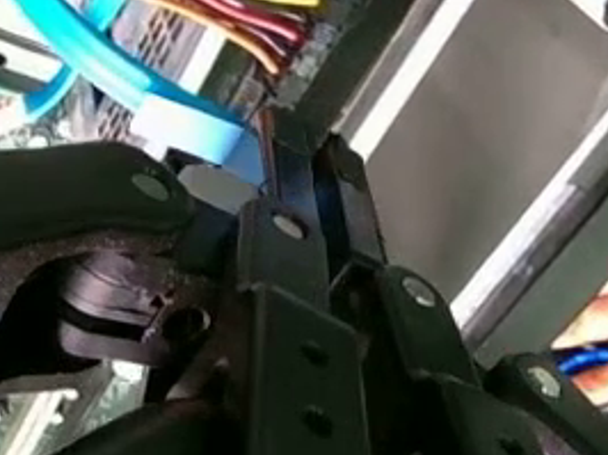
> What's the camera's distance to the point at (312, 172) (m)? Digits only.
0.154
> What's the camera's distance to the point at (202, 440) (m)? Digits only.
0.087
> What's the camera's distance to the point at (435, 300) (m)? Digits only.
0.129
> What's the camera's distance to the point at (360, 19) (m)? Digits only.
0.179
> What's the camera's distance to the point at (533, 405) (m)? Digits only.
0.119
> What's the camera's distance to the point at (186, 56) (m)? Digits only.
0.189
